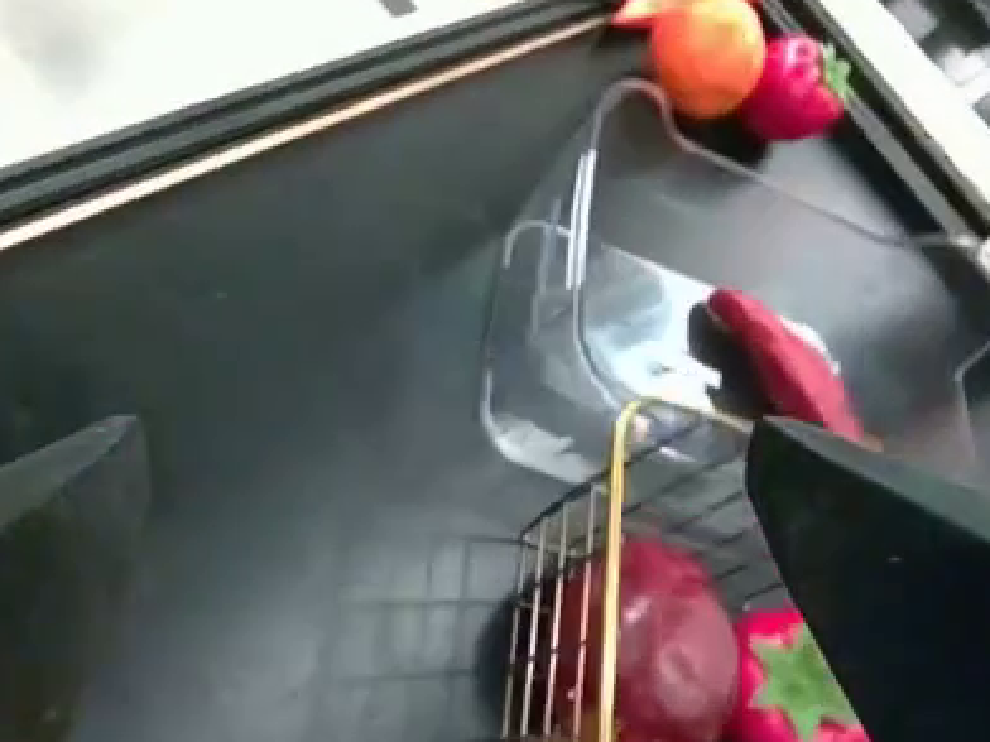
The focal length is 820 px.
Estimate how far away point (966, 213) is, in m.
0.603
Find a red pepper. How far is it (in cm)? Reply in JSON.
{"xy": [801, 387], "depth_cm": 43.7}
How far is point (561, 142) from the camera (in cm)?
49.6
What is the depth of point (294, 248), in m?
0.401
